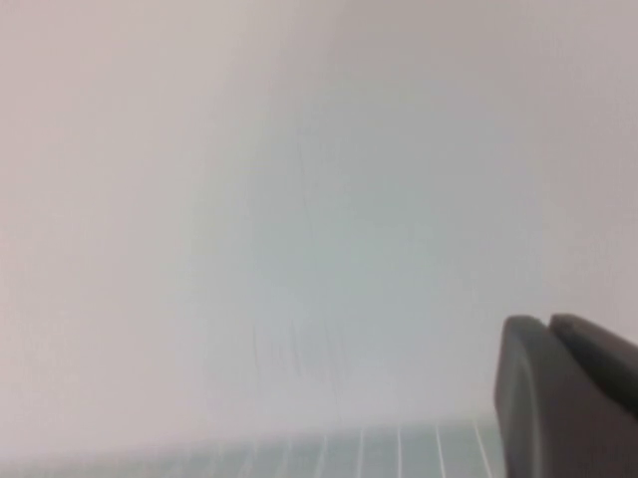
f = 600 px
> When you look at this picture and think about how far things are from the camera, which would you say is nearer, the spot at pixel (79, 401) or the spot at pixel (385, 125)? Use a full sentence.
When the spot at pixel (79, 401) and the spot at pixel (385, 125) are compared by distance to the camera, the closer is the spot at pixel (385, 125).
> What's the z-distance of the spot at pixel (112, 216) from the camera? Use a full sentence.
The camera sees the spot at pixel (112, 216) at a depth of 0.755 m.
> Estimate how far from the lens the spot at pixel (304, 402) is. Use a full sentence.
The distance between the lens and the spot at pixel (304, 402) is 0.768 m.
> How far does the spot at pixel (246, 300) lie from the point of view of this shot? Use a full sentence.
The distance from the camera to the spot at pixel (246, 300) comes out to 0.751 m.
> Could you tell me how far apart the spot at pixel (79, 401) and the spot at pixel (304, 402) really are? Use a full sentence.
The segment joining the spot at pixel (79, 401) and the spot at pixel (304, 402) has a length of 0.318 m.
